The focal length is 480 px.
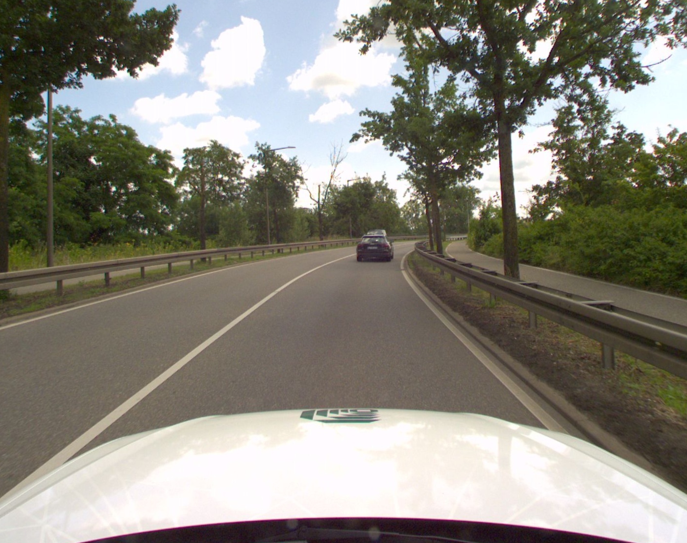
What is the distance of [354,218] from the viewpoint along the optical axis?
195ft

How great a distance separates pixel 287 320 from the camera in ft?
26.8

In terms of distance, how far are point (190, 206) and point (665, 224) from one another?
44291 millimetres

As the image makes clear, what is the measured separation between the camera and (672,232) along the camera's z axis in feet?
34.3

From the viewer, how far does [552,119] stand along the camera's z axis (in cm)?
2008

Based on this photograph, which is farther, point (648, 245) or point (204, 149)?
point (204, 149)

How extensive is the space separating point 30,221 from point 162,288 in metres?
18.6

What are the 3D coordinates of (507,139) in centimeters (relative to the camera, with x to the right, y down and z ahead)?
(331, -265, 951)

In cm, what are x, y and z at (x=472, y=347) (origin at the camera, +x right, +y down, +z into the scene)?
(170, 98, 648)

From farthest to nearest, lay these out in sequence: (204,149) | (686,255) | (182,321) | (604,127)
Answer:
(204,149) > (604,127) > (686,255) > (182,321)

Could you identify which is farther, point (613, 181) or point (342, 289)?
point (613, 181)

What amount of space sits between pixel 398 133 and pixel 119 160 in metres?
27.6

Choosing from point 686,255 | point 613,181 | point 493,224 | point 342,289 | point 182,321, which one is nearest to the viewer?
point 182,321

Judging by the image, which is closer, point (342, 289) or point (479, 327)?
point (479, 327)

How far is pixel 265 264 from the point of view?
22283 millimetres

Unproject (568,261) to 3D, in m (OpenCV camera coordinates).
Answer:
(6.62, -0.32, 14.24)

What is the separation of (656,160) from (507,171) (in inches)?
270

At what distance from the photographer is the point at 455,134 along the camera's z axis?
32.8ft

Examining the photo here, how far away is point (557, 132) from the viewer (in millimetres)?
20300

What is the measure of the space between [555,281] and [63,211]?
31072 millimetres

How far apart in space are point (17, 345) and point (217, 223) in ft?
140

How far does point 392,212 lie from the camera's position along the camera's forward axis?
76.9m

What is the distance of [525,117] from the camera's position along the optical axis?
396 inches
